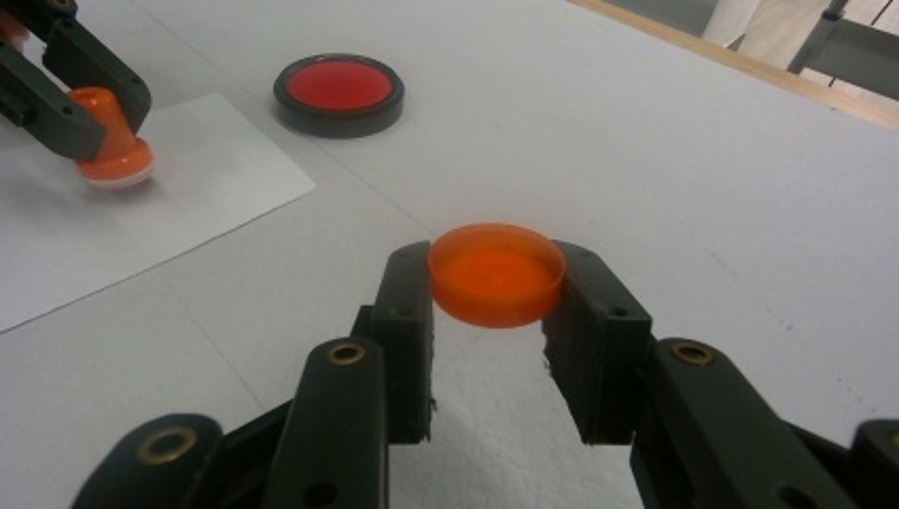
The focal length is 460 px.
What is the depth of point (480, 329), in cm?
16.5
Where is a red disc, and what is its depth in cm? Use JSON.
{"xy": [338, 83], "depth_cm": 24.9}
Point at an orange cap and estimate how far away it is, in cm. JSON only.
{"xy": [119, 168], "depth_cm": 17.6}
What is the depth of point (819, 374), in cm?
16.6
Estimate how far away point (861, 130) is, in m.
0.295
